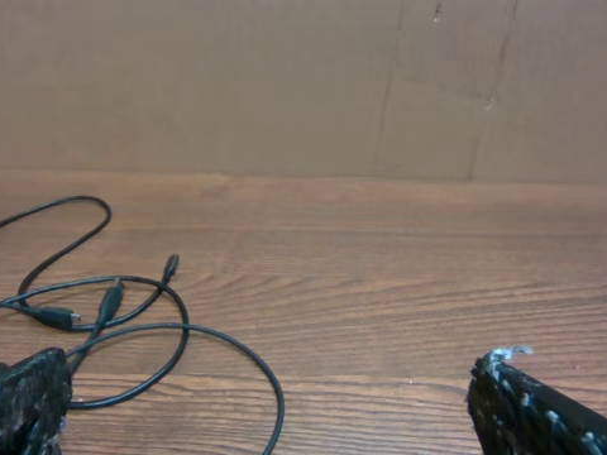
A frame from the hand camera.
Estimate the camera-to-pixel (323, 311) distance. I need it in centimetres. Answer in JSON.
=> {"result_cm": 36.3}
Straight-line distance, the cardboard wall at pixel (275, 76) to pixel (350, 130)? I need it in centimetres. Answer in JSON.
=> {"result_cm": 13.3}
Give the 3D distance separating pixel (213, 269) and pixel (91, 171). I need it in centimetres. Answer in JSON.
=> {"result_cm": 32.7}
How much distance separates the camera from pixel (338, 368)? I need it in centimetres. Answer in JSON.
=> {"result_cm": 30.9}
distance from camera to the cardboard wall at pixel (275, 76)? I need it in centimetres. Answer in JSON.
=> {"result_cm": 55.8}
